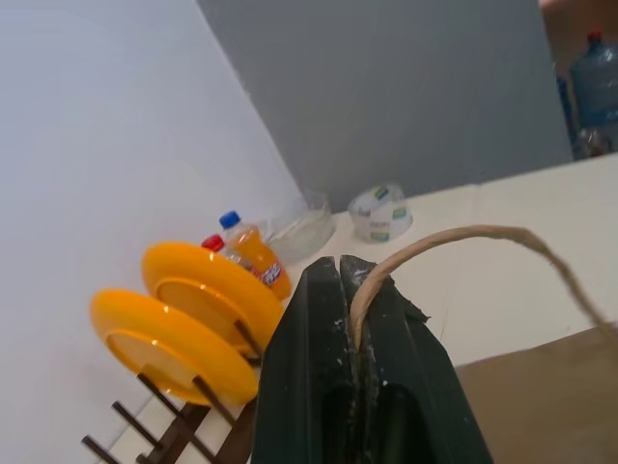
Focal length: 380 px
Q: What's the z-distance of the spot at pixel column 214, row 330 from the camera, in m?
A: In this image, the depth of the spot at pixel column 214, row 330 is roughly 0.415 m.
Q: which of the spot at pixel column 166, row 246 and the spot at pixel column 314, row 167 does the camera see from farther away
A: In this photo, of the spot at pixel column 166, row 246 and the spot at pixel column 314, row 167, the more distant one is the spot at pixel column 314, row 167.
Q: Estimate the distance between the camera and the spot at pixel column 259, row 106. In m, please.
A: The distance between the lens and the spot at pixel column 259, row 106 is 0.789 m.
